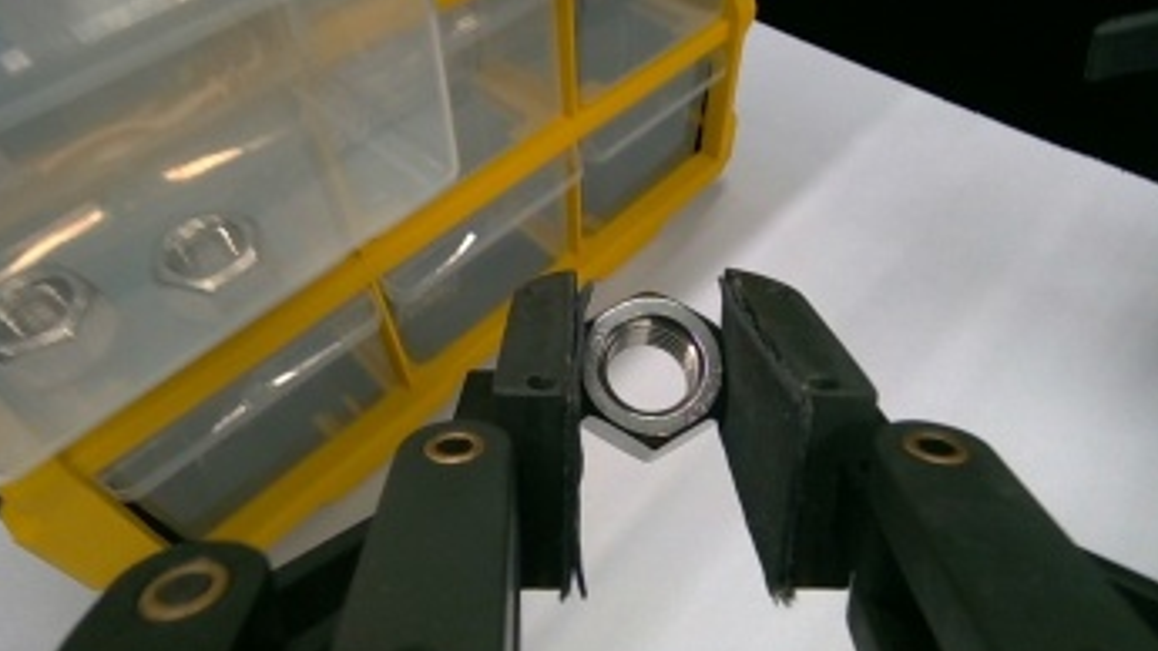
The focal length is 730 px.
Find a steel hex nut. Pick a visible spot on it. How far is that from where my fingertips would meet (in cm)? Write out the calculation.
Where the fingertips would meet: pixel (637, 340), depth ≈ 11.4 cm
Steel hex nut: pixel (209, 246), depth ≈ 13.8 cm
Ahead = object depth − fingertip depth = 13.8 − 11.4 = 2.4 cm
Right of the fingertips ≈ -7.9 cm
Down from the fingertips ≈ -1.6 cm
Total distance = √(ahead² + right² + down²) = √(2.4² + (-7.9)² + (-1.6)²) = 8.4 cm
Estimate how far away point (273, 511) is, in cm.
32.0
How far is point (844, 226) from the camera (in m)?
0.456
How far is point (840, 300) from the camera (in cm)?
41.9
